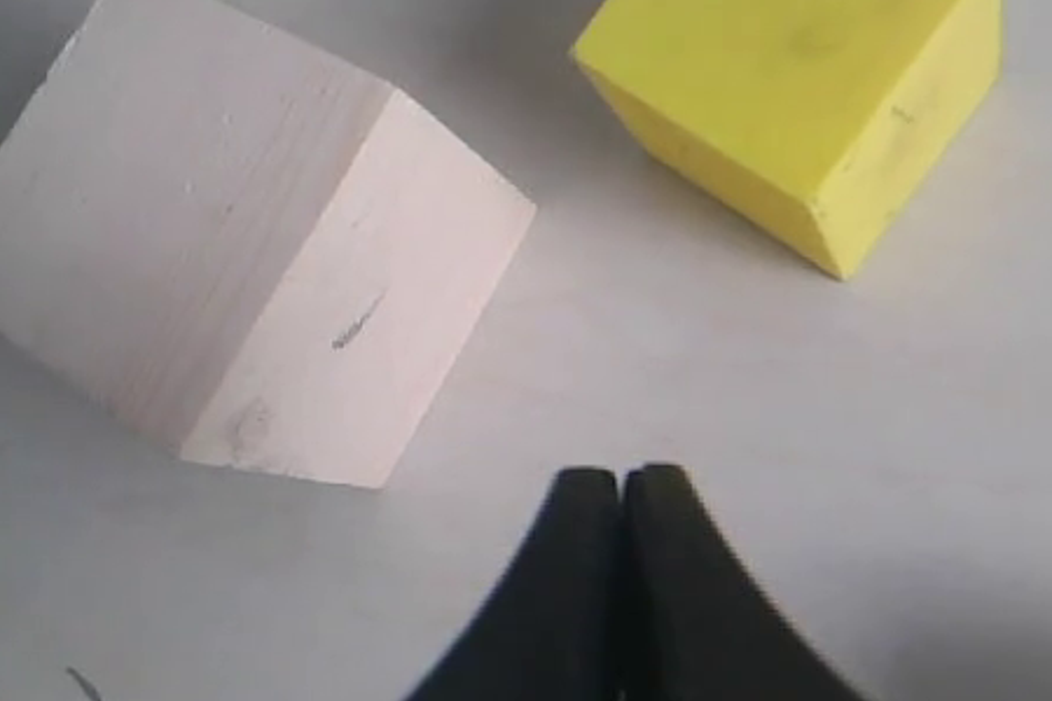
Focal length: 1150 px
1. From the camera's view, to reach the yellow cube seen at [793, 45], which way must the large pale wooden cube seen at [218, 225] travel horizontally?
right
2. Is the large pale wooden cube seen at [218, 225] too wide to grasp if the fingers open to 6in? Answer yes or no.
no
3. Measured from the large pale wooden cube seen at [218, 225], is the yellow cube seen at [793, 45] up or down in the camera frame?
up
